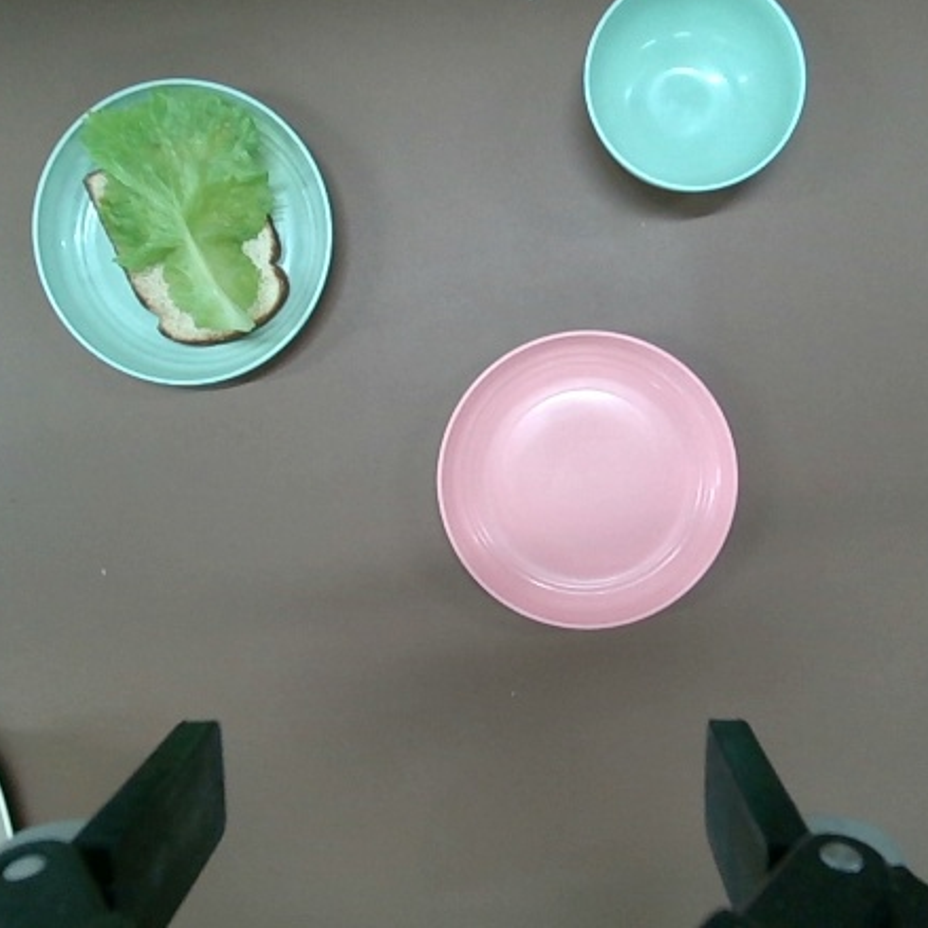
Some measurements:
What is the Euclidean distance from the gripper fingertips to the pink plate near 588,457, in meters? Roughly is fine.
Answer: Roughly 0.40 m.
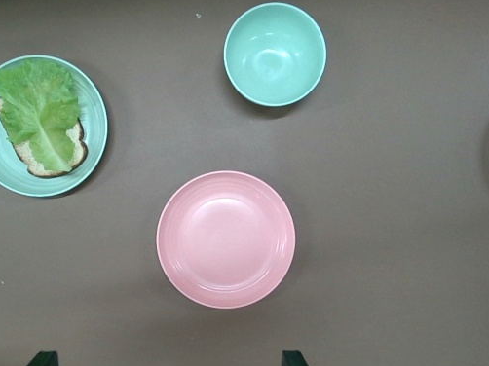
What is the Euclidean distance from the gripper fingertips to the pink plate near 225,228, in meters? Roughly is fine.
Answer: Roughly 0.40 m.
